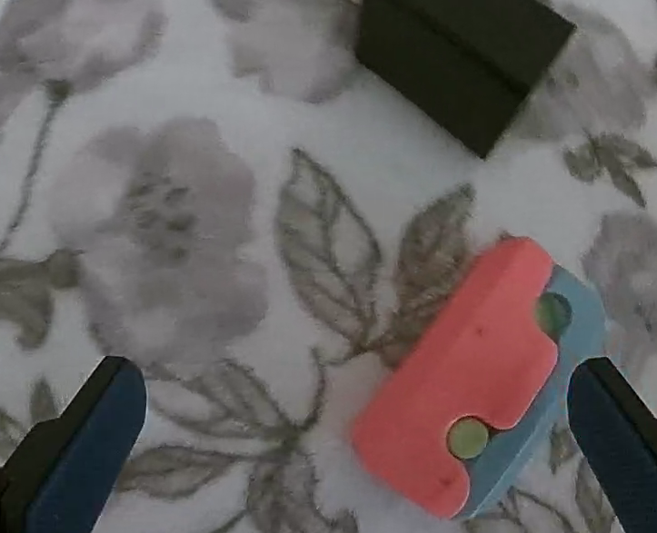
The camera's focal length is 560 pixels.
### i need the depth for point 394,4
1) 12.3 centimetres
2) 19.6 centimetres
1

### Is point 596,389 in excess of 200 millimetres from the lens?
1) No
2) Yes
1

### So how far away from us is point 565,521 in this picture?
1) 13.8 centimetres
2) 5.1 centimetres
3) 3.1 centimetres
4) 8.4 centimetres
1

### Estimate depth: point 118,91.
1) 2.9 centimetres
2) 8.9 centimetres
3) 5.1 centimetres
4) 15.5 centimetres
4

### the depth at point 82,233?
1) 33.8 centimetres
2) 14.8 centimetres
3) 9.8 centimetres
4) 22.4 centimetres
2

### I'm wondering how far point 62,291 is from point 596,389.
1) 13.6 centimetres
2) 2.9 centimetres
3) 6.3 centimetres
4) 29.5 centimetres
1

